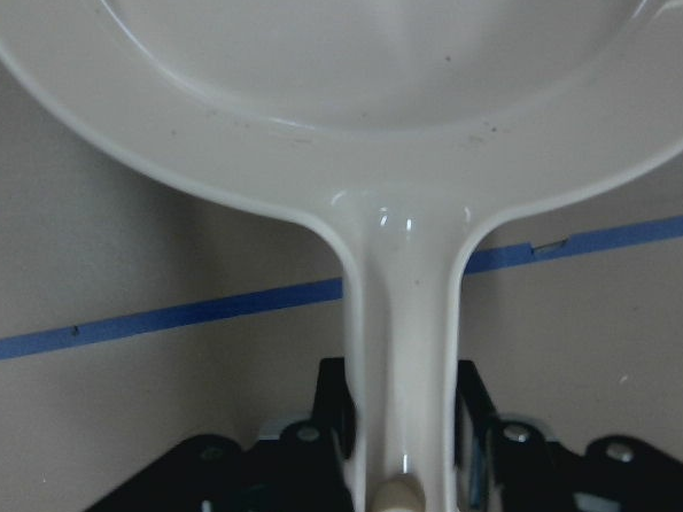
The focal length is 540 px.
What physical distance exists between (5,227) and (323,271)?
12.4 centimetres

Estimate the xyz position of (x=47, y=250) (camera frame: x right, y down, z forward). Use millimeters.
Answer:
(-116, -2, 215)

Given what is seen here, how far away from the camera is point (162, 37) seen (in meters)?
0.175

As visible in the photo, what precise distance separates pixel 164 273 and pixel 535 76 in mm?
159

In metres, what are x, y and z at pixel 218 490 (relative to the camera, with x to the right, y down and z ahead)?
(-0.021, 0.040, 0.094)

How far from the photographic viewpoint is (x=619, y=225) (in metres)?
0.218

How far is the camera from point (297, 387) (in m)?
0.248

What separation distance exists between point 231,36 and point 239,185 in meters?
0.063

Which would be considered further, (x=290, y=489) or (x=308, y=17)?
(x=308, y=17)

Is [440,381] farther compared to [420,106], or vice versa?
[420,106]

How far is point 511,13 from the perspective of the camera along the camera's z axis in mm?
177

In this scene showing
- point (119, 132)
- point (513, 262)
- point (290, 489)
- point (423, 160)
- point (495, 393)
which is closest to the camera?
point (290, 489)

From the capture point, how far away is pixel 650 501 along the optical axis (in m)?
0.091

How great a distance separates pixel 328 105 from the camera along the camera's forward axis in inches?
7.32

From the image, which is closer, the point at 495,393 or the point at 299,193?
the point at 299,193

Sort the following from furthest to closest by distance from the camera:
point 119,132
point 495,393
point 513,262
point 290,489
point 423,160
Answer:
1. point 495,393
2. point 513,262
3. point 423,160
4. point 119,132
5. point 290,489

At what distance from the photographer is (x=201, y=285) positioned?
22.4 centimetres

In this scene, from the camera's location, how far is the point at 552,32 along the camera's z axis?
0.176m

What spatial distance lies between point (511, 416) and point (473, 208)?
0.193 feet

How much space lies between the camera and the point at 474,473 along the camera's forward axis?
4.58 inches

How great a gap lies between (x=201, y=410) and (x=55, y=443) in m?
0.072

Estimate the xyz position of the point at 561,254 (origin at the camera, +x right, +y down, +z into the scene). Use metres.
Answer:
(0.093, -0.001, 0.223)

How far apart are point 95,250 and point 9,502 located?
0.503 feet
